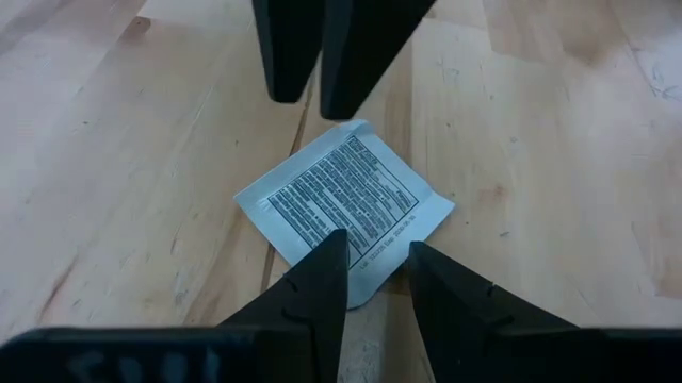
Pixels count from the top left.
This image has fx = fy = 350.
(1) For the log: distance between the surface at [60, 199] and the surface at [331, 223]?
Solution: Approximately 0.074 m.
(2) How far is the surface at [35, 36] from where the picture was taken?
Solution: That's 0.126 m.
(3) Where along the depth axis is the surface at [14, 223], counting from the camera?
Solution: It's about 0.088 m away.
(4) What's the camera depth reading for the surface at [60, 199]?
Solution: Its depth is about 0.092 m.
(5) Say how far the surface at [14, 223] is from the surface at [244, 209].
Solution: The distance is about 0.057 m.
(6) Looking at this photo, what's the depth of the surface at [244, 209]?
Solution: The depth is 0.100 m.
(7) Is the surface at [593, 300] nearer than 0.2 m to the camera or not?
Solution: Yep
(8) What depth would a depth sensor at the camera report for the surface at [271, 186]?
Solution: That's 0.106 m.
